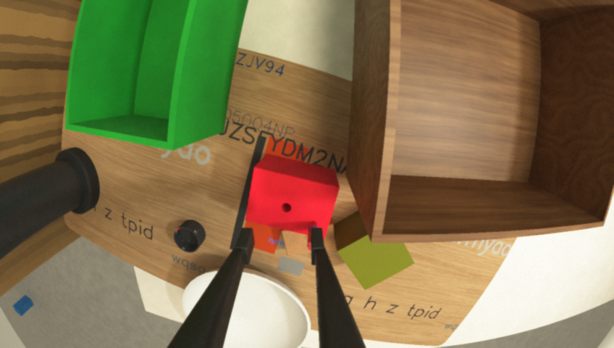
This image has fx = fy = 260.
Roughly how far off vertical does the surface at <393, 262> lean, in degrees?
90
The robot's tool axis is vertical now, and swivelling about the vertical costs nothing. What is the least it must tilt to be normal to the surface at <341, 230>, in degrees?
90
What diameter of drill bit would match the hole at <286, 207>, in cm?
0.8
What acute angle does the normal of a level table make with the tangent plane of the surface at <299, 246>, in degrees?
90
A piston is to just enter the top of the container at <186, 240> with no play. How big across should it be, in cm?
2.9
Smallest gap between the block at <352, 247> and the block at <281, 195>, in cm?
1.8
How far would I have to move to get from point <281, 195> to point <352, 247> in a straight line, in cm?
7.6
